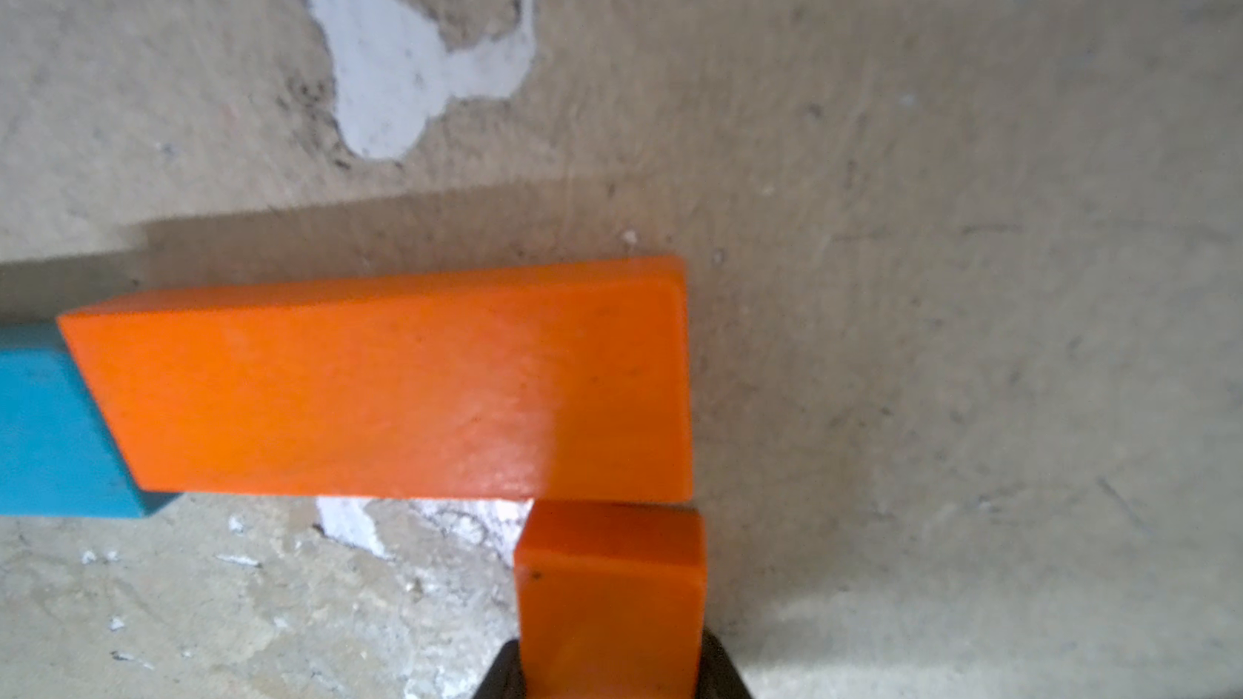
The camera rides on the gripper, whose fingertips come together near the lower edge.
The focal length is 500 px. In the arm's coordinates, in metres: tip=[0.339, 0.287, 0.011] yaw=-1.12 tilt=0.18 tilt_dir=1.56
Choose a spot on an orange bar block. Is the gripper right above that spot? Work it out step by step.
Orange bar block: pixel (393, 376)
Where the gripper would land: (609, 664)
Offset right in the picture ≈ -0.027 m
Offset up in the picture ≈ 0.059 m
Picture right, in the arm's axes = (cos(yaw), sin(yaw)) = (cos(-1.12), sin(-1.12)) = (0.436, -0.900)
Picture up, in the arm's axes = (-sin(yaw), cos(yaw)) = (0.900, 0.436)
Move = offset right * picture right + offset up * picture up = -0.027 * (0.436, -0.900) + 0.059 * (0.900, 0.436) = (0.041, 0.050) m
New position = tip + move = (0.339, 0.287) + (0.041, 0.050) = (0.380, 0.337) m
Length of the move = sqrt(0.041^2 + 0.050^2) = 0.065 m
Lined up (within 0.02 m)? 0.065 >= 0.02, so no
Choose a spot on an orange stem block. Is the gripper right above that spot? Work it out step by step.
Orange stem block: pixel (612, 591)
Where the gripper would land: (609, 664)
Offset right in the picture ≈ 0.001 m
Offset up in the picture ≈ 0.028 m
Picture right, in the arm's axes = (cos(yaw), sin(yaw)) = (cos(-1.12), sin(-1.12)) = (0.436, -0.900)
Picture up, in the arm's axes = (-sin(yaw), cos(yaw)) = (0.900, 0.436)
Move = offset right * picture right + offset up * picture up = 0.001 * (0.436, -0.900) + 0.028 * (0.900, 0.436) = (0.026, 0.011) m
New position = tip + move = (0.339, 0.287) + (0.026, 0.011) = (0.365, 0.298) m
Length of the move = sqrt(0.026^2 + 0.011^2) = 0.028 m
Lined up (within 0.02 m)? 0.028 >= 0.02, so no
